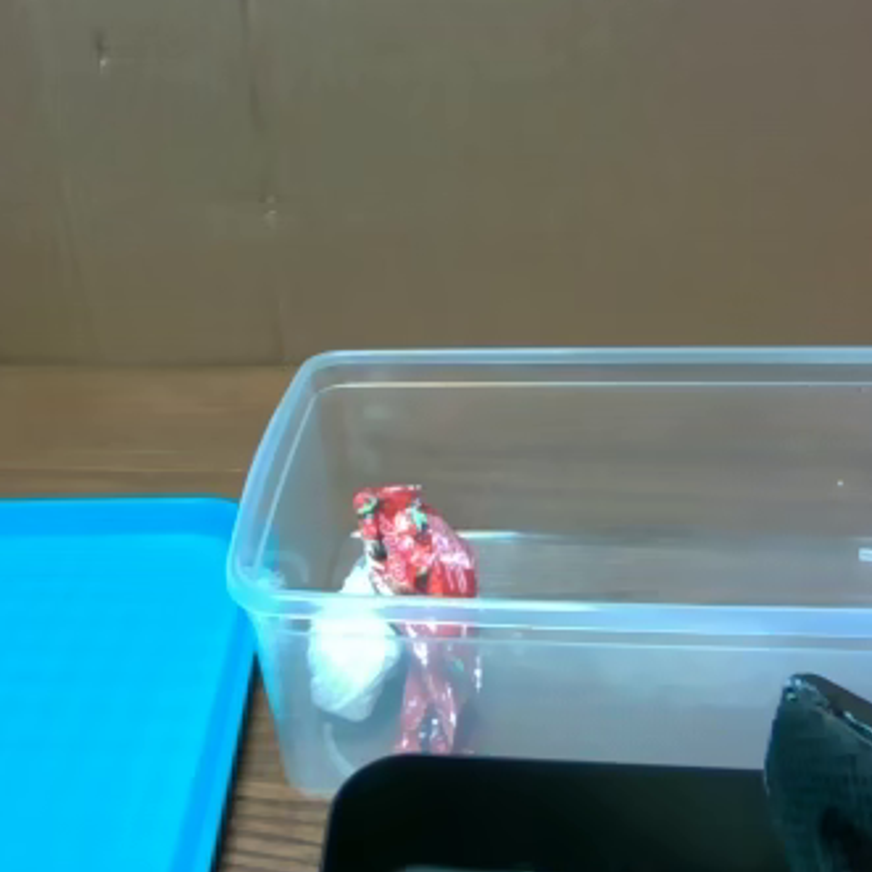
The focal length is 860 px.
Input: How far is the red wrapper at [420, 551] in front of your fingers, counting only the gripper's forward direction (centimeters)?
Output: Approx. 23.4 centimeters.
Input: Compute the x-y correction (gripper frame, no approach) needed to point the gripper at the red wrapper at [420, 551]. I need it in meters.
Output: 0.026 meters right, 0.138 meters down.
